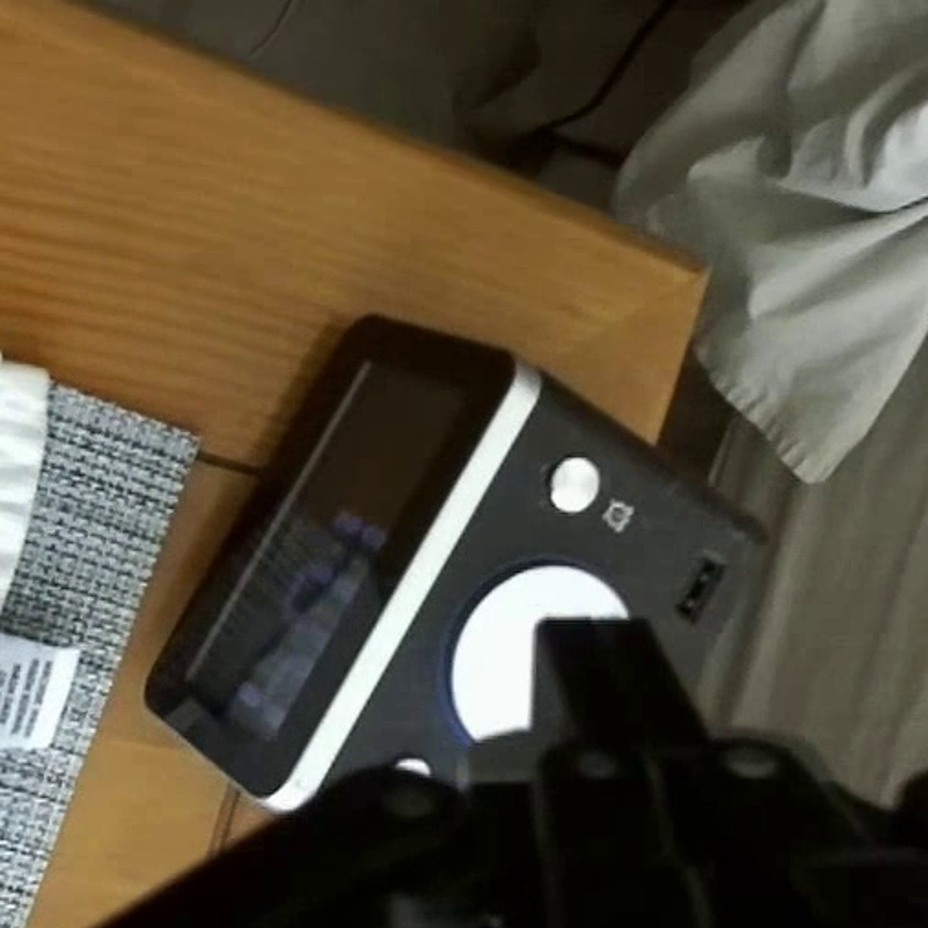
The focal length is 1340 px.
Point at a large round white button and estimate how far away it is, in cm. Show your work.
Location: (502, 689)
Endpoints: (457, 714), (586, 571)
Apparent size = sqrt((586 - 457)^2 + (714 - 571)^2) = 193 px
Actual size ≈ 3.6 cm
Depth = focal length * actual size / apparent size = 1340 * 3.6 / 193 = 25.0 cm
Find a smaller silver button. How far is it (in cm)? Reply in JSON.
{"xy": [575, 482], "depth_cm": 24.8}
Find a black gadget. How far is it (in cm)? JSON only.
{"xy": [462, 515], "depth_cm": 24.1}
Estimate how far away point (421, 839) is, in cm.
11.5
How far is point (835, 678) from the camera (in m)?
0.592
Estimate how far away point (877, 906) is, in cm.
9.8
